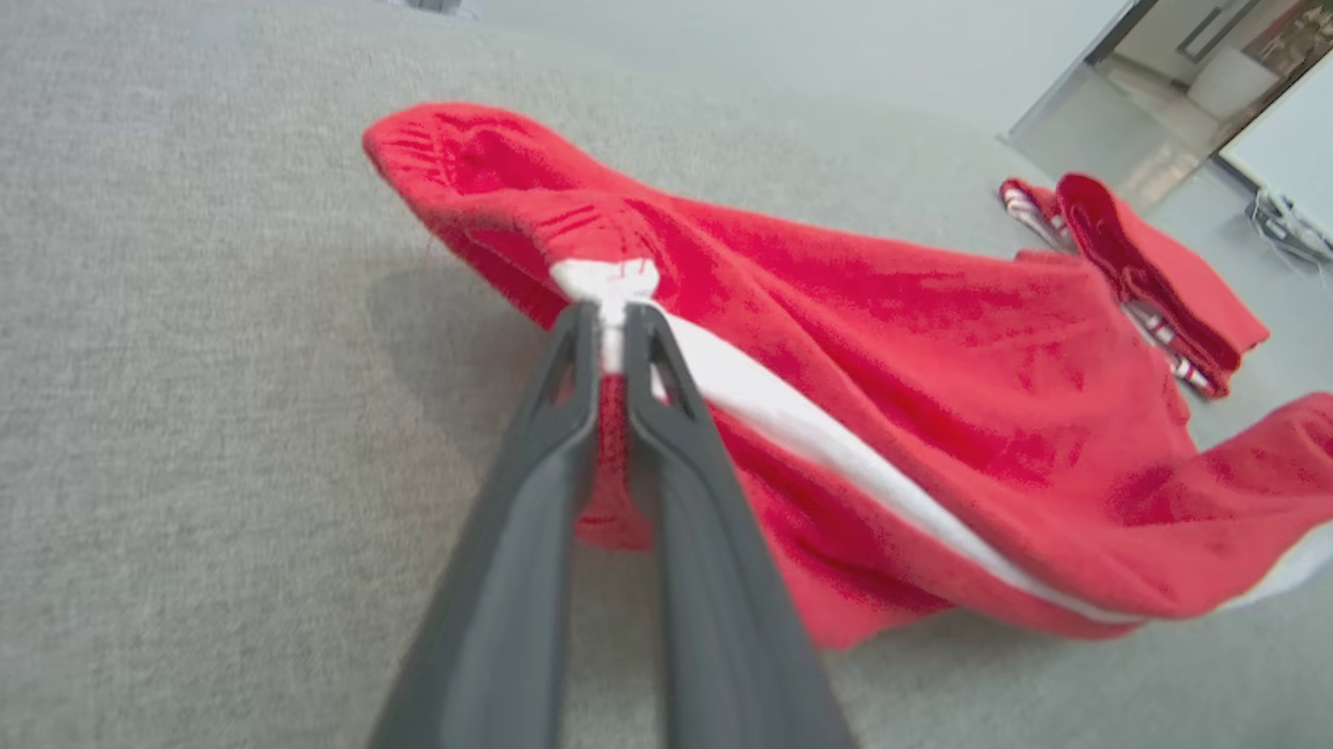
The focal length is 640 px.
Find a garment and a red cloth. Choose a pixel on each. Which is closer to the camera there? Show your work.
Garment: pixel (938, 387), depth ≈ 18.3 cm
Red cloth: pixel (1160, 276), depth ≈ 37.5 cm
Comparison: 18.3 < 37.5
Closer to the camera: garment
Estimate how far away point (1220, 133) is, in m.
3.308
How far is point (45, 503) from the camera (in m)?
0.122
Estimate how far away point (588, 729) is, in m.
0.133
